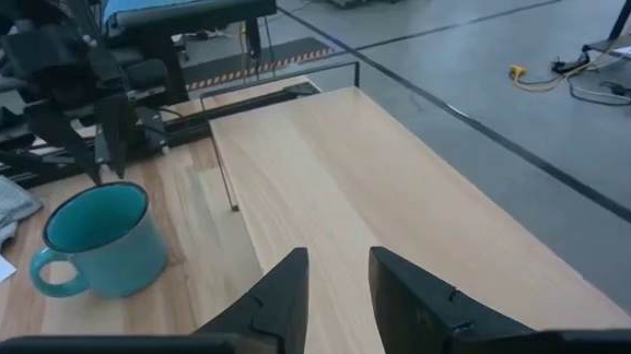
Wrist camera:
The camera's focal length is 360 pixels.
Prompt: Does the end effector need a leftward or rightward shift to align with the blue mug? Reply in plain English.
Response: I'm going with left.

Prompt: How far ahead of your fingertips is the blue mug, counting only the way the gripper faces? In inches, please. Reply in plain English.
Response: 12.4 in or so.

